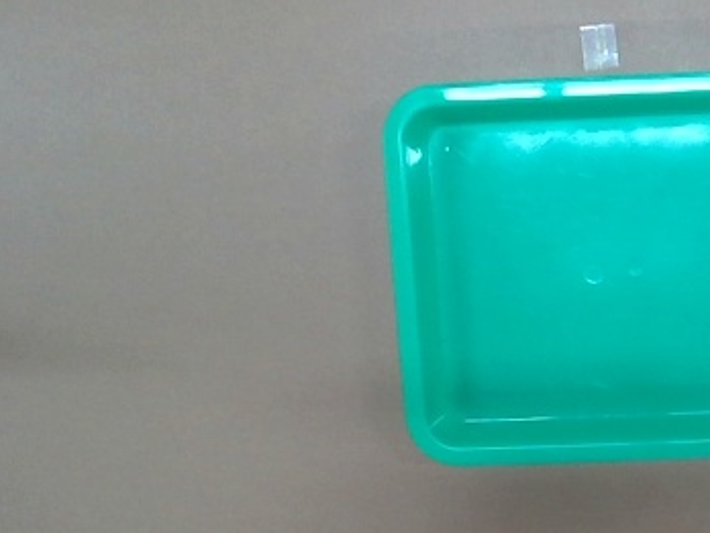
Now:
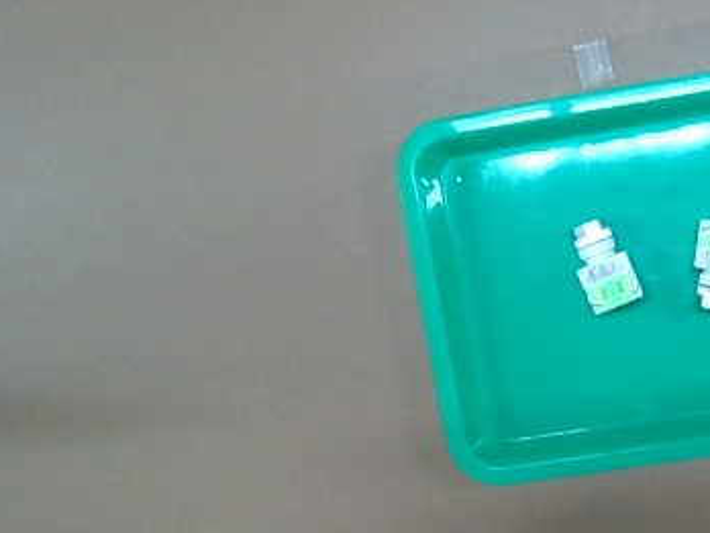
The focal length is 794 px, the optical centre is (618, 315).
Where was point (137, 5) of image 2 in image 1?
out of view
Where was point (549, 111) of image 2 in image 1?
[547, 91]
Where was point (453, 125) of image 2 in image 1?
[447, 93]
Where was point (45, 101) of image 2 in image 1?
[11, 11]
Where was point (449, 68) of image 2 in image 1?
[449, 32]
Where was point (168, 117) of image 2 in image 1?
[145, 46]
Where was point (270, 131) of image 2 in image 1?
[253, 74]
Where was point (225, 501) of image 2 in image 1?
[167, 451]
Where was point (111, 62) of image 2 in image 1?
out of view
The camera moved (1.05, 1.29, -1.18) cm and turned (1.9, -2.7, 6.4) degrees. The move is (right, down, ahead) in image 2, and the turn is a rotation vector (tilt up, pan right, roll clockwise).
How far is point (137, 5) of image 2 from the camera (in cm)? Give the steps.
Same point in image 1: out of view, so can't triangulate
Estimated depth ≈ 57.2 cm
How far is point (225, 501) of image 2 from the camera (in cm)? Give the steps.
Same point in image 1: (167, 451)
Lens distortion: small
Corrected for the turn = (167, 451) rotated by (-1.9, 2.7, -6.4) degrees = (231, 521)
Parallax in y = 521 − 501 = 20 px
Pixels from centre = 521 − 315 = 206 px
Depth = (focal length × move down − pixels from centre × move ahead) ÷ parallax = (794 × 1.29 − 206 × (-1.18)) ÷ 20 = (1024.26 − (-243.08)) ÷ 20 = 1267.34 ÷ 20 = 63.4 cm
